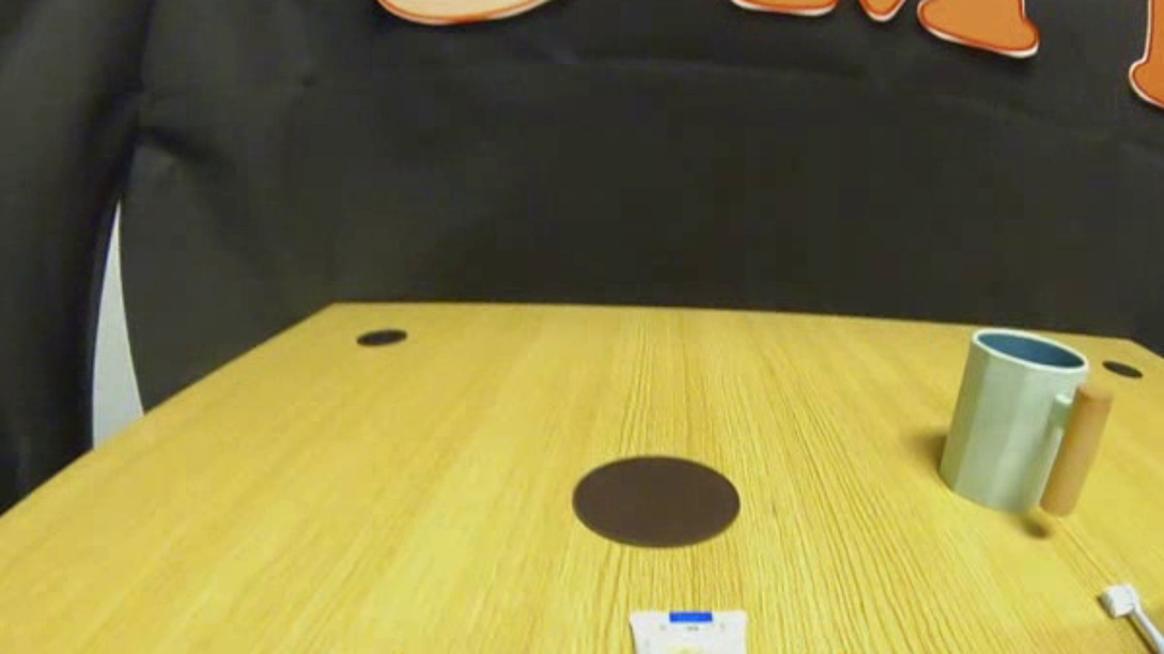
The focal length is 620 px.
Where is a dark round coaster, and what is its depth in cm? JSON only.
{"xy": [646, 499], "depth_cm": 35.8}
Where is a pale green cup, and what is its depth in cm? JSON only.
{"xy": [1027, 373], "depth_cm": 31.2}
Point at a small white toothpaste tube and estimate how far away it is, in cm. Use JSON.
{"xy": [691, 639], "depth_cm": 24.7}
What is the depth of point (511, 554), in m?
0.306
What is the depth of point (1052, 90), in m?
0.538
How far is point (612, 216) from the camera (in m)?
0.657
